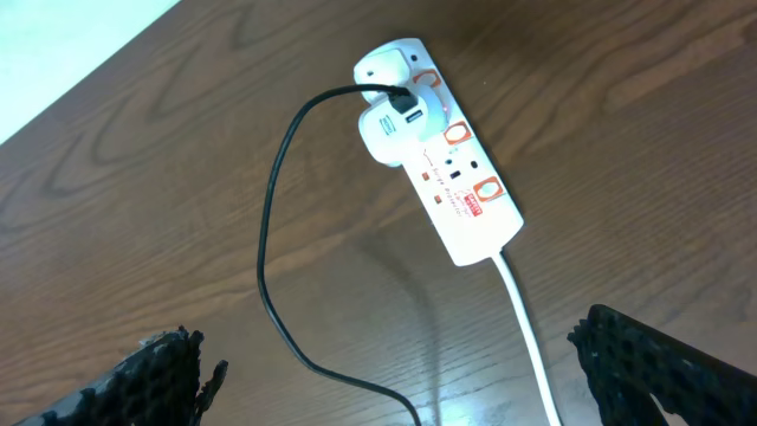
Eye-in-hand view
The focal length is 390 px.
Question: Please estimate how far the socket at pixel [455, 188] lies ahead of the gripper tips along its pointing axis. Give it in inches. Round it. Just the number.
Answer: 9

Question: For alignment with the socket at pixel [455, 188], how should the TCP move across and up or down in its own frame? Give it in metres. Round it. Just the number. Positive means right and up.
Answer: 0.07, -0.04

